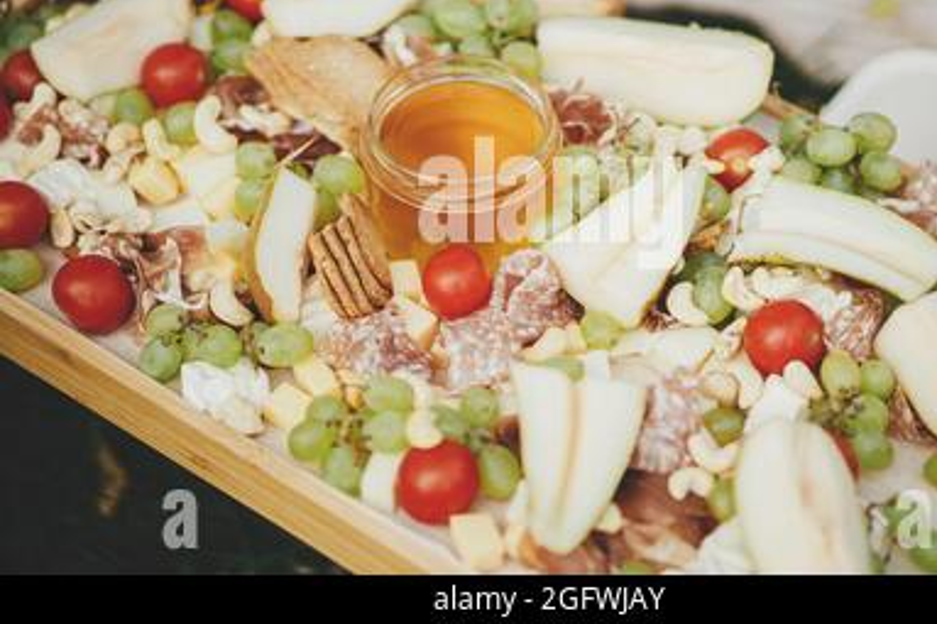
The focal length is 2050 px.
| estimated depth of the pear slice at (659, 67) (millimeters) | 706 |
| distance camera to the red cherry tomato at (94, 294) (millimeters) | 655 |
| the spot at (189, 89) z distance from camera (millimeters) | 718 |
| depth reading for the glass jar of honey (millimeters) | 680 |
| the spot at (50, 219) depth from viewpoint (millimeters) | 687 |
